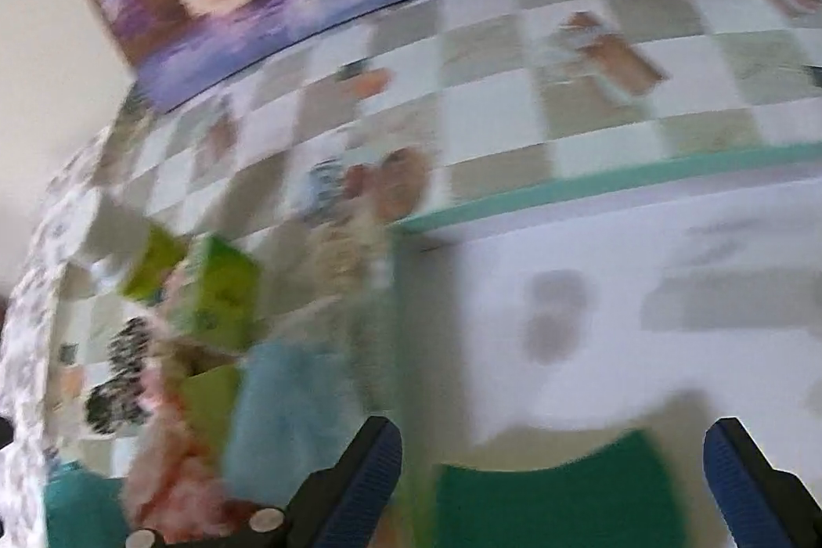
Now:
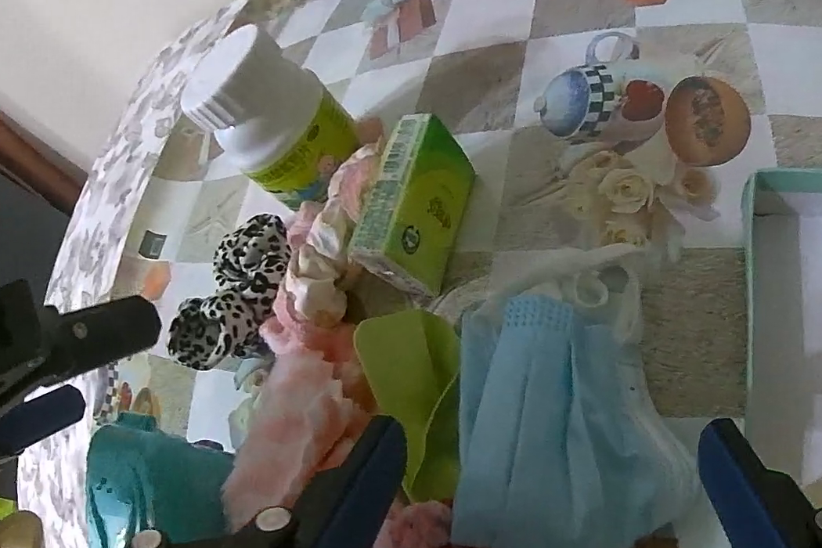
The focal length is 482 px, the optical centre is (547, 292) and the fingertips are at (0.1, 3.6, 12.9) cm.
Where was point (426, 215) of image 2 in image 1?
[216, 302]
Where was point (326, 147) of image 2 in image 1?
[160, 263]
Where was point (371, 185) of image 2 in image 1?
[183, 288]
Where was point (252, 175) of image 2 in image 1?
[118, 292]
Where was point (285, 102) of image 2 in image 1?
[125, 240]
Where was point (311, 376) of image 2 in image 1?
[165, 421]
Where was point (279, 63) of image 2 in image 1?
[119, 211]
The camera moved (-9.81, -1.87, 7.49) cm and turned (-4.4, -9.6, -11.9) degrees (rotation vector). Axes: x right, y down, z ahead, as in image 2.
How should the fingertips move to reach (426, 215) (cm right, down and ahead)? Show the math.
Same point in image 1: (216, 302)
Lens distortion: too large to triangulate
Estimated depth ≈ 18.2 cm
Right of the camera ≈ -4.7 cm
Down from the camera ≈ -3.0 cm
From the fingertips = (right, down, depth) - fingertips = (-4.7, -3.0, 18.2) - (0.1, 3.6, 12.9) = (-4.8, -6.6, 5.3) cm
If I closed now, would that point be between the fingertips? no
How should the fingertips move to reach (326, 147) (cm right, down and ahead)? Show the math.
Same point in image 1: (160, 263)
Lens distortion: too large to triangulate
Estimated depth ≈ 20.4 cm
Right of the camera ≈ -10.5 cm
Down from the camera ≈ -6.9 cm
From the fingertips = (right, down, depth) - fingertips = (-10.5, -6.9, 20.4) - (0.1, 3.6, 12.9) = (-10.6, -10.5, 7.5) cm
If I closed now, would that point be between the fingertips? no
